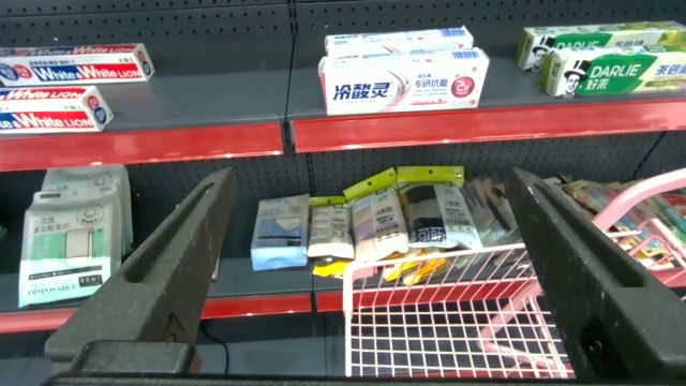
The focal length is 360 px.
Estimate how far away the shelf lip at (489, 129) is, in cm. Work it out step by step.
Physical size ≈ 4.0 cm
Edge pixels: (488, 109), (490, 141)
Size in the image = √((490 - 488)² + (141 - 109)²) = 32 px
Distance = focal length × physical size / size in the image = 360 × 4.0 / 32 = 45.0 cm
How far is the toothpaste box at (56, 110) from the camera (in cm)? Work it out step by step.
Physical size ≈ 5.1 cm
Edge pixels: (55, 88), (57, 132)
Size in the image = √((57 - 55)² + (132 - 88)²) = 44 px
Distance = focal length × physical size / size in the image = 360 × 5.1 / 44 = 41.7 cm
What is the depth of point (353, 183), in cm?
90.5
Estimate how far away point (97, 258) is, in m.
0.737
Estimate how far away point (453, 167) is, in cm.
84.6
